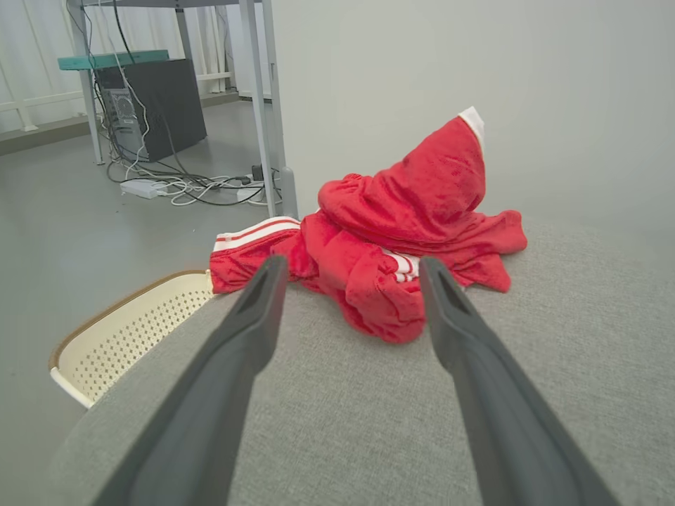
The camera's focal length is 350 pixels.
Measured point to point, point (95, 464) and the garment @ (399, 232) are 24.2 cm apart.
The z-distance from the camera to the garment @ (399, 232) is 26.5 cm.
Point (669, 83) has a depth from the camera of 49.0 cm.
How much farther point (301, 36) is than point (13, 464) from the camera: 18.8 cm.
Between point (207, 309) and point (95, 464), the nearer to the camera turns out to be point (95, 464).
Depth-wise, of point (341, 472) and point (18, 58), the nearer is point (341, 472).
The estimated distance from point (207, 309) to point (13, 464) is 57.1 cm.
